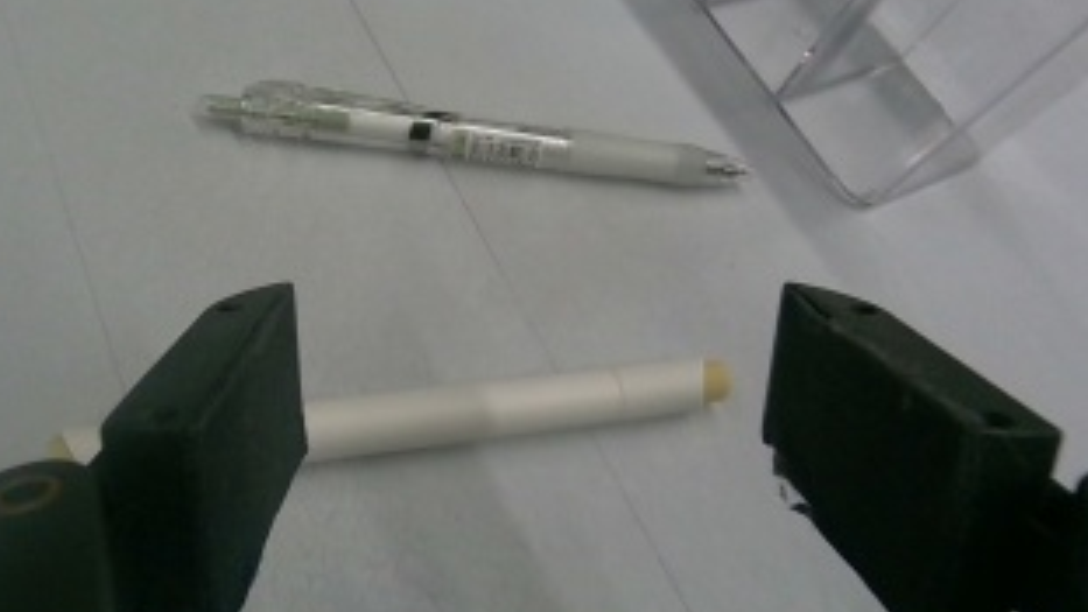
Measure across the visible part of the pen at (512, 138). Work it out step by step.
True size ≈ 14.7 cm
Opposite edges: (205, 99), (746, 169)
Size in the image = √((746 − 205)² + (169 − 99)²) = 546 px
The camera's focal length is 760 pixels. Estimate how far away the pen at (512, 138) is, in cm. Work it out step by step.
Distance = focal length × true size ÷ size in the image = 760 × 14.7 ÷ 546 = 20.5 cm
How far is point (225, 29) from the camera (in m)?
0.214
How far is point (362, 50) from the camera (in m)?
0.218
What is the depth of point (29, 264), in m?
0.174
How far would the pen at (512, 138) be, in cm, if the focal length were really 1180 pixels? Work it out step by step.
Distance = focal length × true size ÷ size in the image = 1180 × 14.7 ÷ 546 = 31.8 cm
